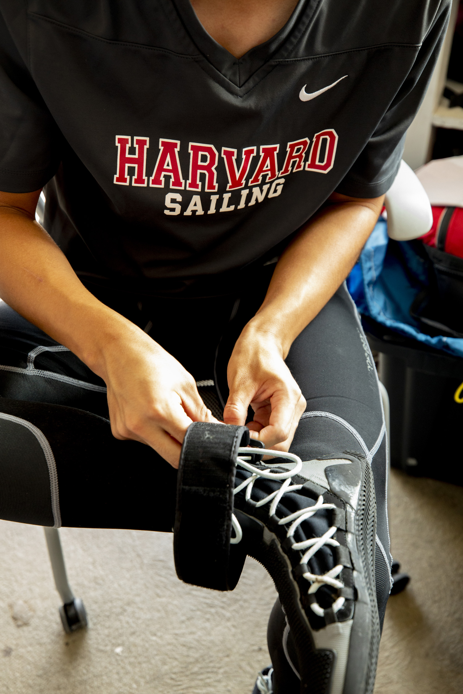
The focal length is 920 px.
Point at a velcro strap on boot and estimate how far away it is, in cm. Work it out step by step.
Location: (208, 507)
Opposite edges: (205, 587), (211, 423)
Span in pixels = sqrt((211 - 205)^2 + (587 - 423)^2) = 164 px
Physical span ≈ 13.5 cm
Depth = focal length * physical span / span in pixels = 920 * 13.5 / 164 = 75.7 cm
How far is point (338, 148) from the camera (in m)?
0.949
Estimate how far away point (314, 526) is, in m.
0.793
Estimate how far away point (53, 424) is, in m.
0.853
